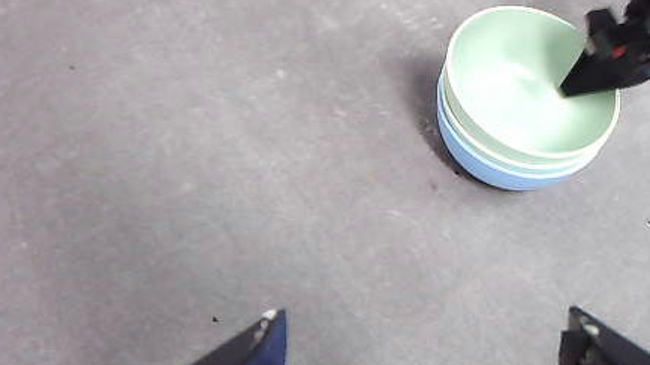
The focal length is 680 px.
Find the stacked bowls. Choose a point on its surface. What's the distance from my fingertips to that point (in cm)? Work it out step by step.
Where the fingertips would meet: pixel (431, 358), depth ≈ 12.3 cm
Stacked bowls: pixel (512, 89), depth ≈ 59.1 cm
Forward = object depth - fingertip depth = 59.1 - 12.3 = 46.8 cm
Right of the fingertips ≈ 7.5 cm
Down from the fingertips ≈ -12.2 cm
Total distance = √(forward² + right² + down²) = √(46.8² + 7.5² + (-12.2)²) = 48.9 cm
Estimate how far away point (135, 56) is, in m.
0.56
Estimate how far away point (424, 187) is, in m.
0.54
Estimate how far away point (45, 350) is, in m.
0.42
